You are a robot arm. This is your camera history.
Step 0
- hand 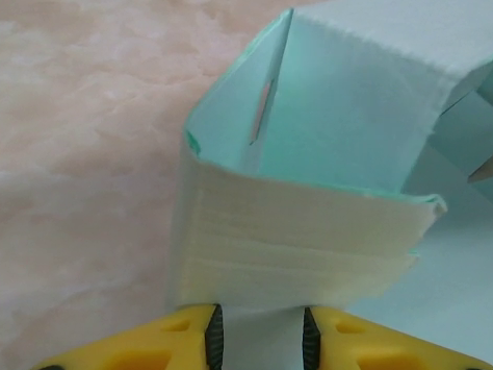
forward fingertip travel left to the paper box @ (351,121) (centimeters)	1.0
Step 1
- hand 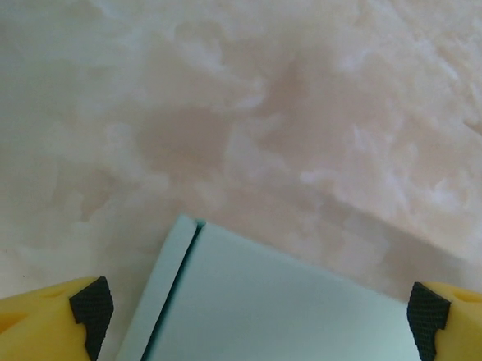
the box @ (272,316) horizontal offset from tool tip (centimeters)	0.5 right
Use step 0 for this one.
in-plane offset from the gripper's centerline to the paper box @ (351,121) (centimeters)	1.7 right and 4.6 up
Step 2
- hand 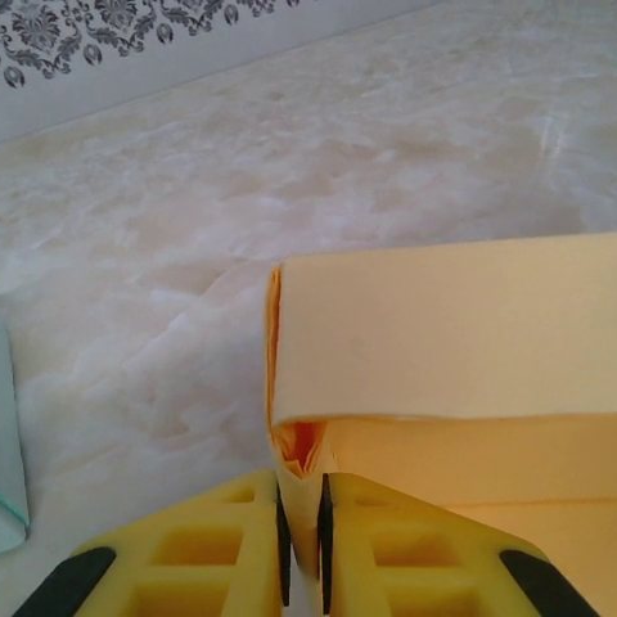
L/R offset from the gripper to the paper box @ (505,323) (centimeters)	3.0 right
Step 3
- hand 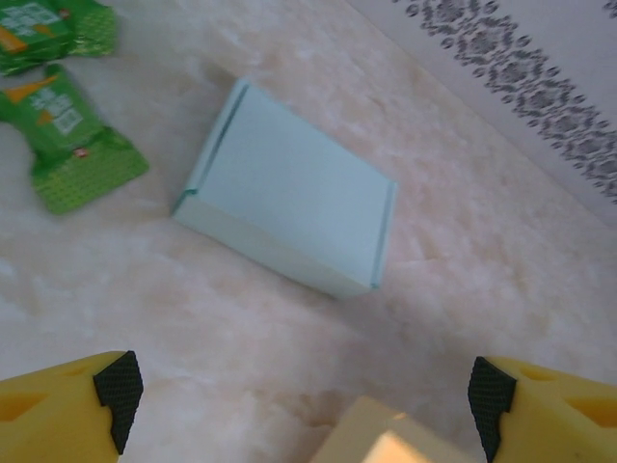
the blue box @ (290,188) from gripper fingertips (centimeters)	18.4
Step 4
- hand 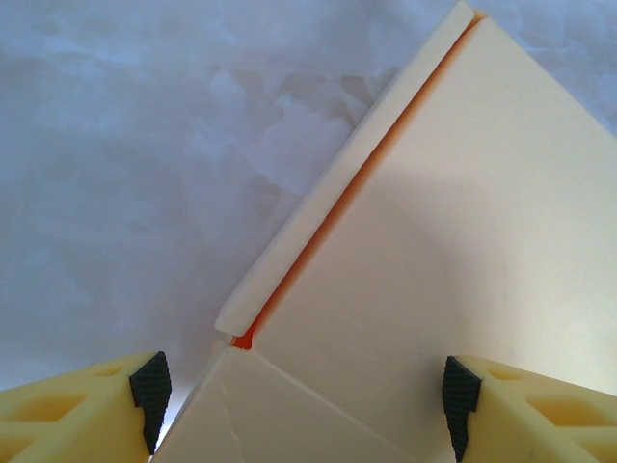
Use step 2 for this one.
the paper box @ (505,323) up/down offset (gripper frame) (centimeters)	3.7 up
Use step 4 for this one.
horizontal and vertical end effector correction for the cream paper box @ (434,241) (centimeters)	3.2 right and 2.9 up
